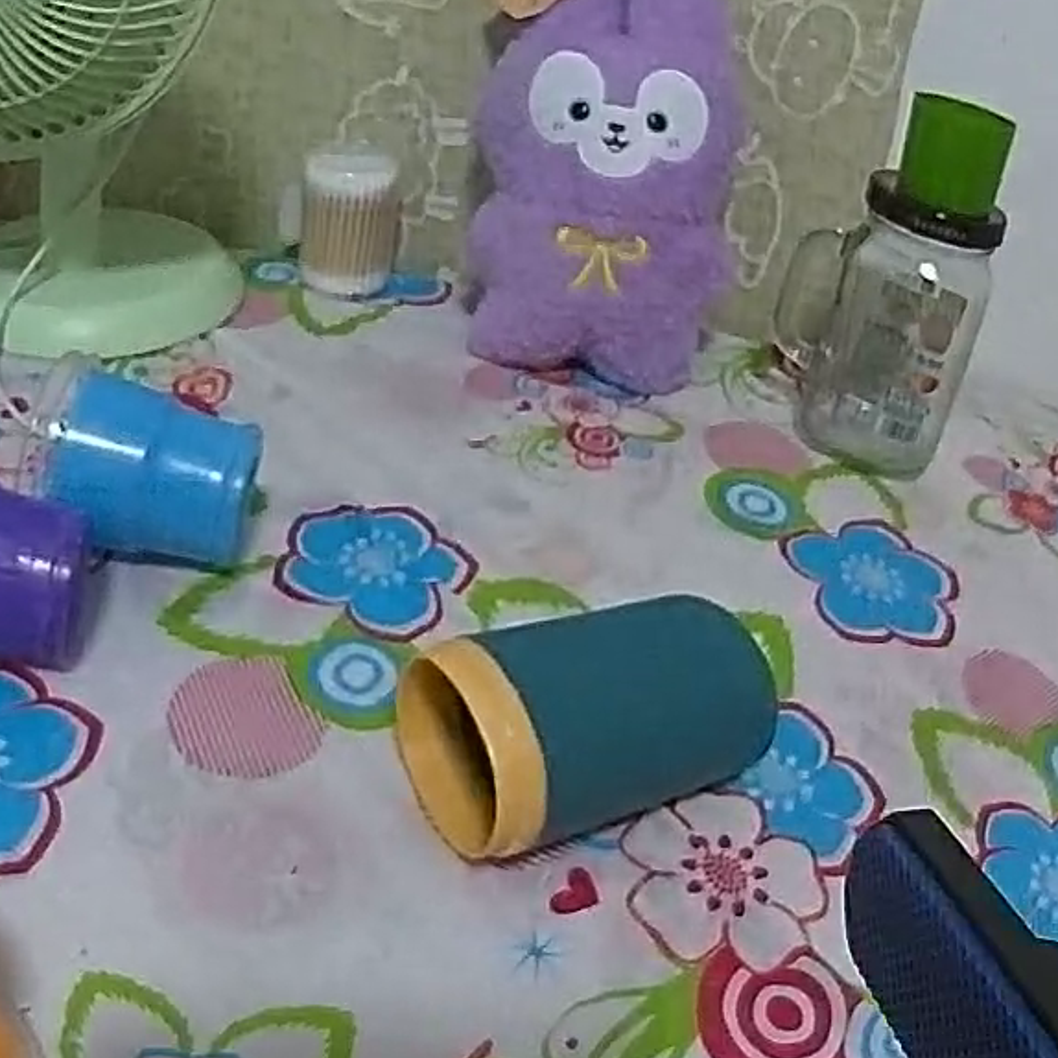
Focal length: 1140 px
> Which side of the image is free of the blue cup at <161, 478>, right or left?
Right
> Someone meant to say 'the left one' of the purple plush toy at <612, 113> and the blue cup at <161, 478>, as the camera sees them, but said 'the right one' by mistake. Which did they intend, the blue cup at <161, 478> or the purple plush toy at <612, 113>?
The blue cup
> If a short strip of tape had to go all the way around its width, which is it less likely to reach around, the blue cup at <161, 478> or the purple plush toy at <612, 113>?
The purple plush toy
